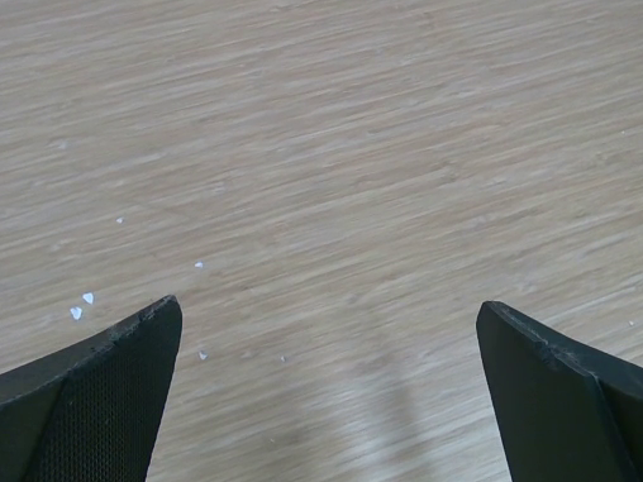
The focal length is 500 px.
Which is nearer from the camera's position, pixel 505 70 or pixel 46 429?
pixel 46 429

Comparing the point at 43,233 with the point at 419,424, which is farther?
the point at 43,233

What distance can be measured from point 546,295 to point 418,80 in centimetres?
17.6

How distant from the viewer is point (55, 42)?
373mm

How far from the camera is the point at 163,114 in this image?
0.35 metres

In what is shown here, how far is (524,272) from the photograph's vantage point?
0.30m

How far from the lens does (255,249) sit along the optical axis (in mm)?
305

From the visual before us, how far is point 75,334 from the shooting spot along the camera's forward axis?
28.5cm

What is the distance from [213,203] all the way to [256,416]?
0.13m

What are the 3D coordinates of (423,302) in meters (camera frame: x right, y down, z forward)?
(0.060, 0.037, 0.291)

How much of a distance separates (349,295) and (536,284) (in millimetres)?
114

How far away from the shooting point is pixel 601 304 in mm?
289

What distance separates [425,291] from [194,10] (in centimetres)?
27.6

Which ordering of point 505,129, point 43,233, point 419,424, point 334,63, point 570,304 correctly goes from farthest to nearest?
point 334,63 > point 505,129 > point 43,233 > point 570,304 > point 419,424

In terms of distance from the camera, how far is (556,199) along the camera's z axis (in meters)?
0.32

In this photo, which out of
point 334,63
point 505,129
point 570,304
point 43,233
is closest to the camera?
point 570,304

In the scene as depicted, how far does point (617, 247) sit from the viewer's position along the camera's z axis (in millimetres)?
304

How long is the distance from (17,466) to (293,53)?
1.118 ft

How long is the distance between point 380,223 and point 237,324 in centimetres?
10.7

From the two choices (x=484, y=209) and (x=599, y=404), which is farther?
(x=484, y=209)

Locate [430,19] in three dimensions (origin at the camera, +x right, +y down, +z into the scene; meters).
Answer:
(0.085, -0.171, 0.383)

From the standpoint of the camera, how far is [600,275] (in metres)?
0.30

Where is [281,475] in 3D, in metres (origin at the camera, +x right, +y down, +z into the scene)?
(-0.021, 0.121, 0.254)
